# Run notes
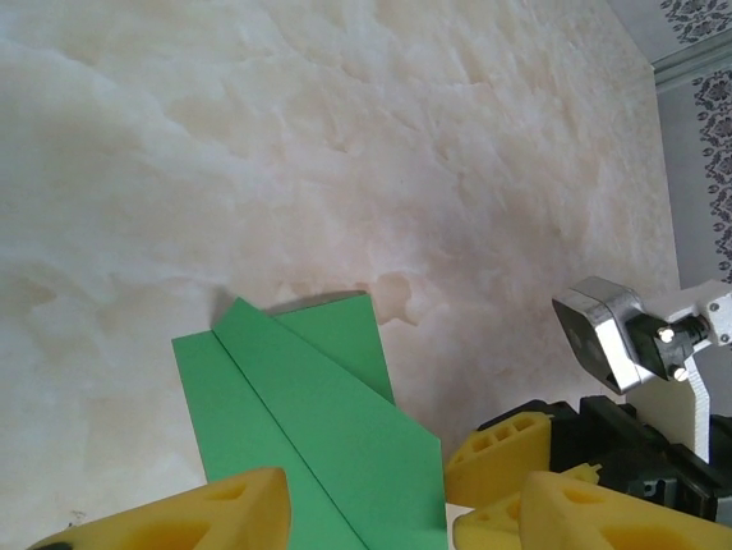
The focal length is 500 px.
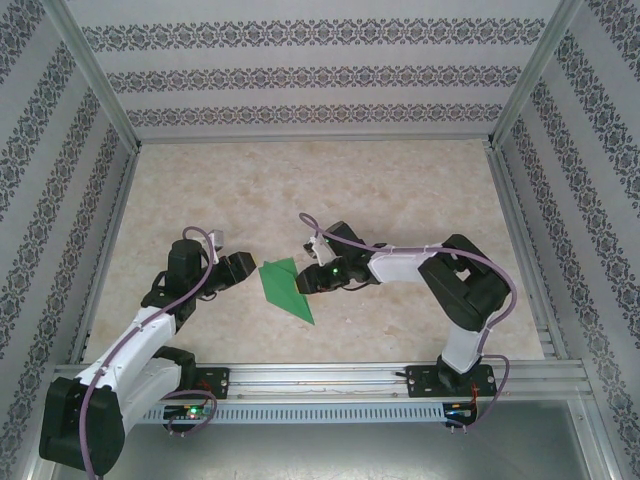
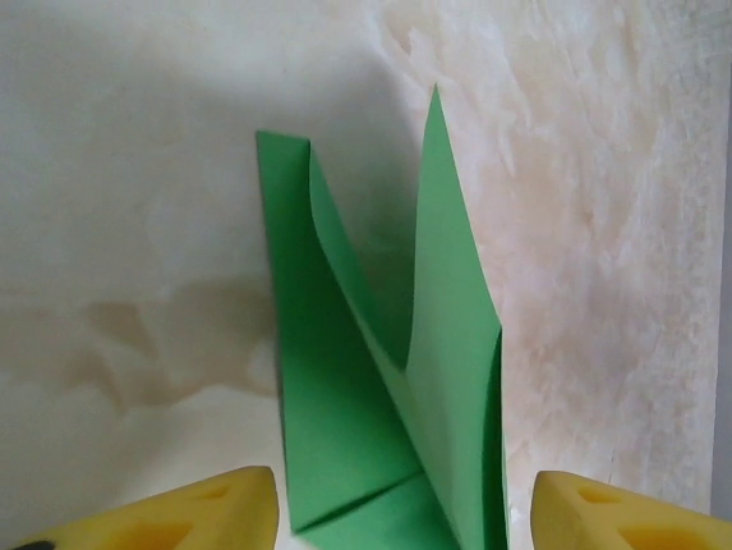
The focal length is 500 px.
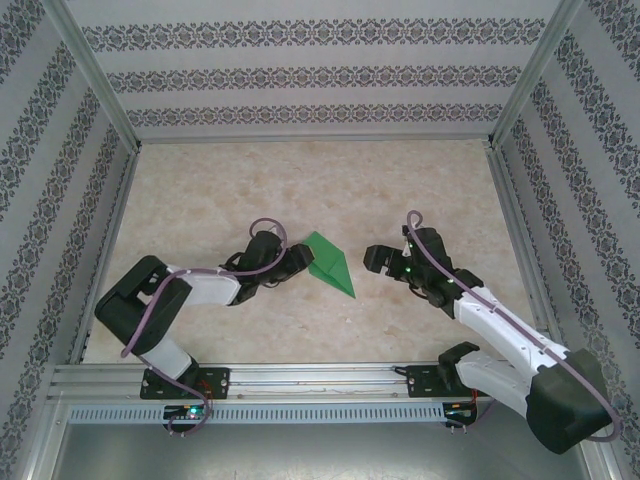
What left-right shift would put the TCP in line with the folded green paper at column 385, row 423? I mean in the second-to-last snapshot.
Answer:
left by 0.2 inches
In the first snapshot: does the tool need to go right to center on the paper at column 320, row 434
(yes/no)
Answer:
no
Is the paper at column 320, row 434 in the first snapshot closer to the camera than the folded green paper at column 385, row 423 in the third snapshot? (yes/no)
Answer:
no
